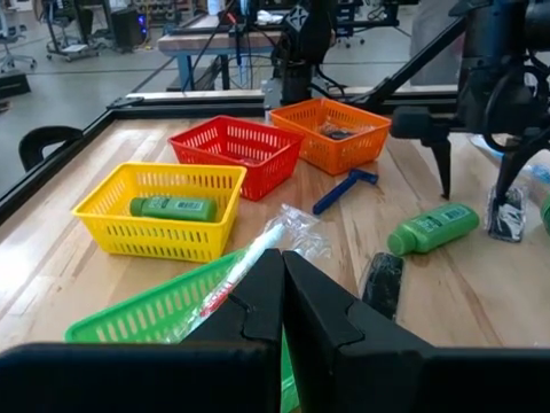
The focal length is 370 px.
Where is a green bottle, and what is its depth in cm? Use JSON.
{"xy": [446, 223], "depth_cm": 36.6}
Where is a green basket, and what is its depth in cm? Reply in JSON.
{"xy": [138, 321], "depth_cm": 26.5}
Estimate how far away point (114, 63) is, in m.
4.544
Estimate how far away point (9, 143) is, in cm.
287.0
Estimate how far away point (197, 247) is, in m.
0.360
